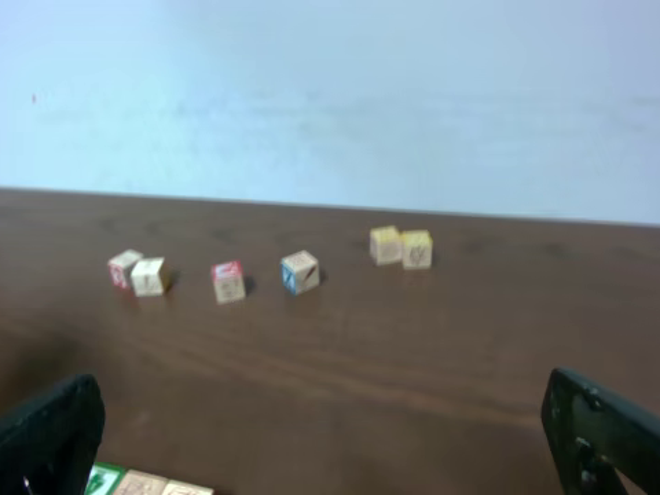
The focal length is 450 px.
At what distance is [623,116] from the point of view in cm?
49.8

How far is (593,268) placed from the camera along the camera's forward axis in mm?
485

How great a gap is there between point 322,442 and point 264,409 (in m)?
0.055

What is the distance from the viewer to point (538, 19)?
0.474 m

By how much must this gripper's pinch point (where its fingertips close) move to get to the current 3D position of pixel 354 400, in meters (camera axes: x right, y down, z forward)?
(0.022, 0.085, 0.254)

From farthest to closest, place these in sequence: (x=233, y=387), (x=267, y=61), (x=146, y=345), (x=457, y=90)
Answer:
1. (x=267, y=61)
2. (x=457, y=90)
3. (x=146, y=345)
4. (x=233, y=387)

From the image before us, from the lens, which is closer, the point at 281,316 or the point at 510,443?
the point at 510,443

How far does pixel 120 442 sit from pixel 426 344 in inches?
10.24

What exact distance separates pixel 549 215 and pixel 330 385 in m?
0.379

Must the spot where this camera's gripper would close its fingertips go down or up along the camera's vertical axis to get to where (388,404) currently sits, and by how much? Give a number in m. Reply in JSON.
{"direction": "down", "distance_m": 0.087}

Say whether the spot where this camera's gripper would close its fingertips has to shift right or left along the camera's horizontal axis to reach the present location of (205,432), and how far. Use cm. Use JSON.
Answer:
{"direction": "left", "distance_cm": 8.9}

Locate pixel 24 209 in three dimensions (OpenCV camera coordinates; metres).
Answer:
(-0.503, -0.062, 0.709)

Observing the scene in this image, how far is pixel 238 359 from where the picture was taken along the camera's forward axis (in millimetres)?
393

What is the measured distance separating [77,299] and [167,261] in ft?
0.349

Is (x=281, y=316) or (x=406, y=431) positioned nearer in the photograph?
(x=406, y=431)

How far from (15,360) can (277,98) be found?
1.376 ft

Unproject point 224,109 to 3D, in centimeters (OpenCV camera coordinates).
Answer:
(-14.7, -19.2, 61.4)

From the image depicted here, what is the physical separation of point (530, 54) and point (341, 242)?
11.69 inches

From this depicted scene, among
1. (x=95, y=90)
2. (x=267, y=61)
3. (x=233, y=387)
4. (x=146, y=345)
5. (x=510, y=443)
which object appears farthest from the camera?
(x=95, y=90)

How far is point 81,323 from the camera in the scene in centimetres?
44.6

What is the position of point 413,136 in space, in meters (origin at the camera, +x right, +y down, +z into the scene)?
(0.104, -0.139, 0.566)

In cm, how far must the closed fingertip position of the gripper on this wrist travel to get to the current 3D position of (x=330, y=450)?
24.4

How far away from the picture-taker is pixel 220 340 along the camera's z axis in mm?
416

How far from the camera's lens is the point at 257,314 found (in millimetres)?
448

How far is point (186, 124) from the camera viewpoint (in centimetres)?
64.2

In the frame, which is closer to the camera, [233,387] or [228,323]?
[233,387]

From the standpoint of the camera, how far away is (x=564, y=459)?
9.0 cm
